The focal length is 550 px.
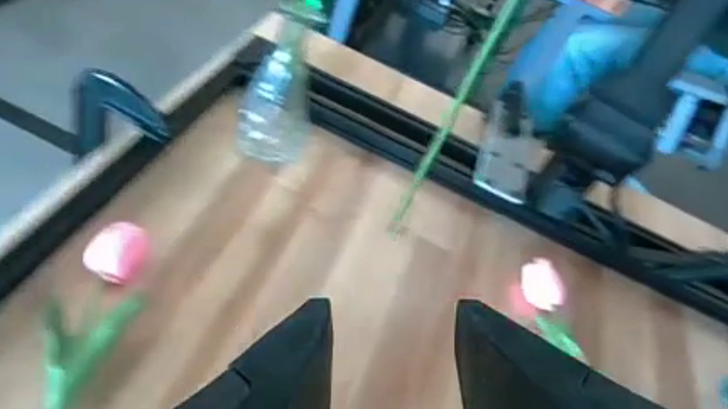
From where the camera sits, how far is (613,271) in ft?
1.951

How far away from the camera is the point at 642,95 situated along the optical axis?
49.6 cm

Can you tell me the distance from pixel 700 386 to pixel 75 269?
0.558 metres

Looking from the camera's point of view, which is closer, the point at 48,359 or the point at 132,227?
the point at 48,359

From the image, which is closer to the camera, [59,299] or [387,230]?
[59,299]

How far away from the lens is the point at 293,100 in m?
0.501

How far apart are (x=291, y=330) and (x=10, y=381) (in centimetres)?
32.2

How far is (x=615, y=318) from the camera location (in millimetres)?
542

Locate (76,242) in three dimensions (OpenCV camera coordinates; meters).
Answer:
(-0.216, 0.029, 0.403)

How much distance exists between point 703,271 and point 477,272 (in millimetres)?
248

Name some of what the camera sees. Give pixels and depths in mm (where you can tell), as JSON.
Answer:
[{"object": "pink tulip", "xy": [114, 250], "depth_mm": 378}, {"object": "clear vase", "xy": [271, 100]}]

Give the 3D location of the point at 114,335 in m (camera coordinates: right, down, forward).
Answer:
(-0.164, 0.086, 0.348)

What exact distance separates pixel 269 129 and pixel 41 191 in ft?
4.067

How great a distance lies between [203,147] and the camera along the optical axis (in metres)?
0.518

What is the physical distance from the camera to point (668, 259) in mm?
583

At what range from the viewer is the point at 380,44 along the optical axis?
237.7 centimetres

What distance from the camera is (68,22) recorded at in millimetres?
2054
